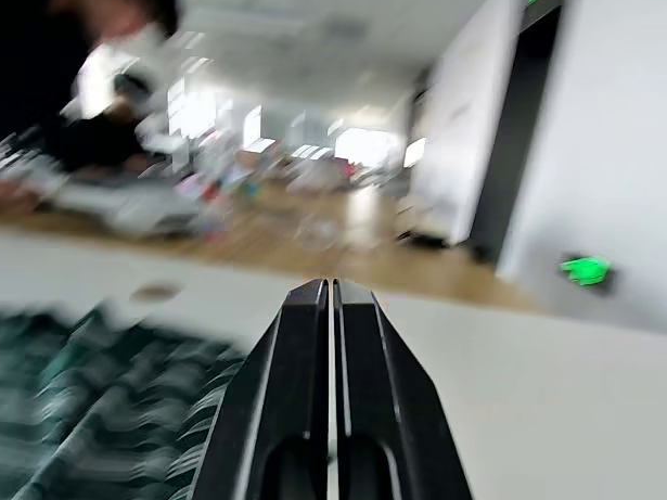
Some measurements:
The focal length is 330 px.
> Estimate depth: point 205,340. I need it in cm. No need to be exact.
31 centimeters
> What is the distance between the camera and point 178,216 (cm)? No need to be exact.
60 centimeters
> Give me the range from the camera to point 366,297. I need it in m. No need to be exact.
0.08 meters
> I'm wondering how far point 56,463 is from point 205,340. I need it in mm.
143 millimeters
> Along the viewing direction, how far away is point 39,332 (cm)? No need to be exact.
29 centimeters
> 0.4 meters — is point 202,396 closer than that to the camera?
Yes
